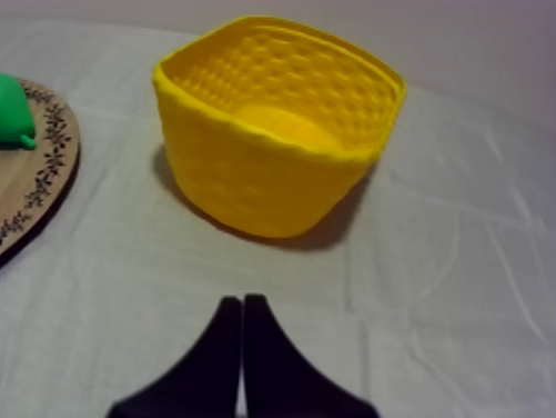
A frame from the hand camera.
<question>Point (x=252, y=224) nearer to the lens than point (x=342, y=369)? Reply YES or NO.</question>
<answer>NO</answer>
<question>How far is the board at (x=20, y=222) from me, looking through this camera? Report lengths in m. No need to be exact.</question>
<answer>around 0.28 m</answer>
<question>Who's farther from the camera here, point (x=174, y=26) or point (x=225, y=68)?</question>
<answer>point (x=174, y=26)</answer>
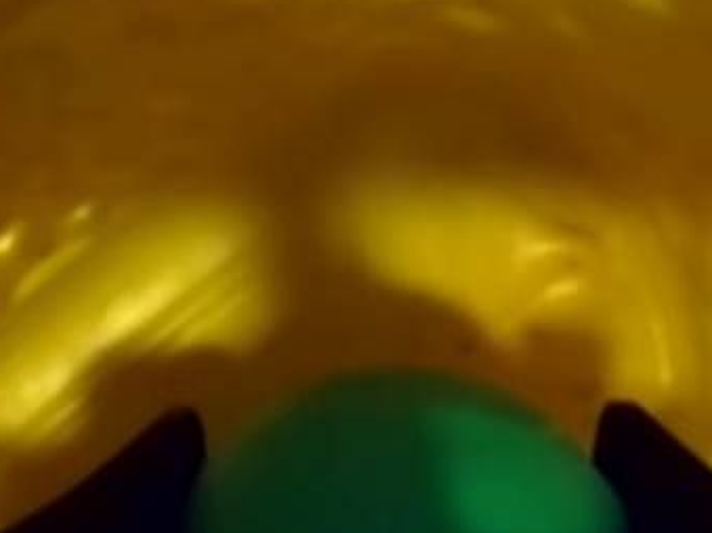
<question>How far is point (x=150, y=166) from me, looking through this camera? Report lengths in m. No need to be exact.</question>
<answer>around 0.16 m</answer>
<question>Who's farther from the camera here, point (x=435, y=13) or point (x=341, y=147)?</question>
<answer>point (x=341, y=147)</answer>
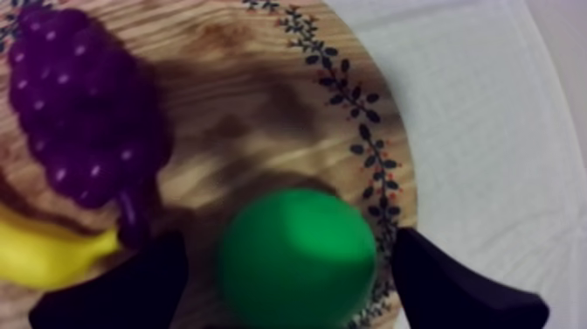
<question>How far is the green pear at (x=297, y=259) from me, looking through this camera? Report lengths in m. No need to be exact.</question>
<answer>around 0.11 m</answer>
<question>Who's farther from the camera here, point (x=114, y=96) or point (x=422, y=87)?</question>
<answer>point (x=422, y=87)</answer>
